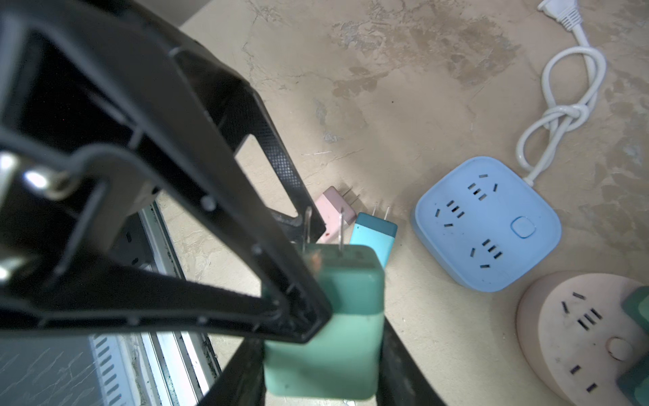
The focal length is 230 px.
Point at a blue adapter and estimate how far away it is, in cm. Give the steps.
Position in the image: (374, 236)
Endpoints: (353, 227), (394, 240)
Span in pixels = √((394 - 353)² + (240 - 227)²) = 43 px
Actual span ≈ 4.0 cm
Distance = focal length × actual span / span in pixels = 230 × 4.0 / 43 = 21.4 cm
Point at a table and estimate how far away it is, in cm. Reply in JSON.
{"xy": [421, 87], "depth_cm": 28.0}
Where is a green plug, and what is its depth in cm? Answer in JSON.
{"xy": [336, 355], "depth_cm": 7.2}
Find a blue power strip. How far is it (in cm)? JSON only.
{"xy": [486, 225], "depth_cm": 20.2}
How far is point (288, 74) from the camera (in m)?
0.33
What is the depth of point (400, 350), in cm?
7.3
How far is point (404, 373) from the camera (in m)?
0.06
